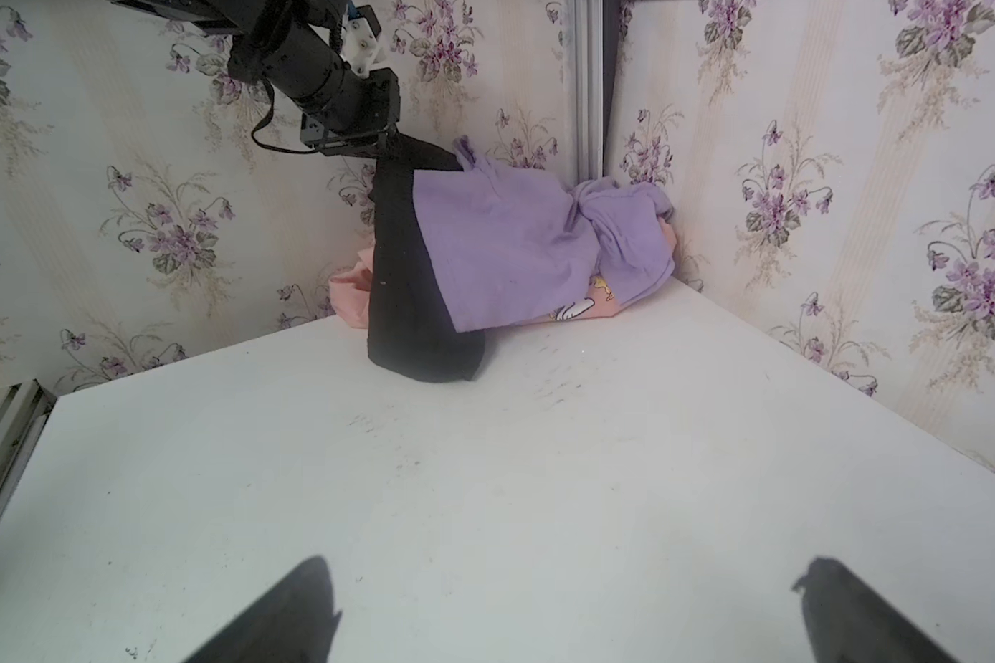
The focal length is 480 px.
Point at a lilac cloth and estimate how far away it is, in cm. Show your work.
Position in the image: (519, 249)
Edges: (425, 242), (667, 200)
Apparent size = √((667 - 425)² + (242 - 200)²) = 246 px
Real size ≈ 32.6 cm
Distance from the camera = focal length · real size / apparent size = 480 · 32.6 / 246 = 63.6 cm
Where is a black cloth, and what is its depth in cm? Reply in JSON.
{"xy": [419, 344], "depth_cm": 52.1}
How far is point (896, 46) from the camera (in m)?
0.430
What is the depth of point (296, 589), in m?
0.084
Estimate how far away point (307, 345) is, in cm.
57.4
